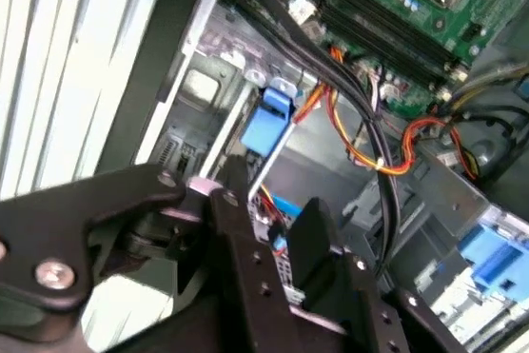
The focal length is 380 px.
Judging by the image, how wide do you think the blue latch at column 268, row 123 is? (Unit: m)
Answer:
Approx. 0.023 m
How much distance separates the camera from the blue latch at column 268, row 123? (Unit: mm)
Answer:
Approx. 237 mm
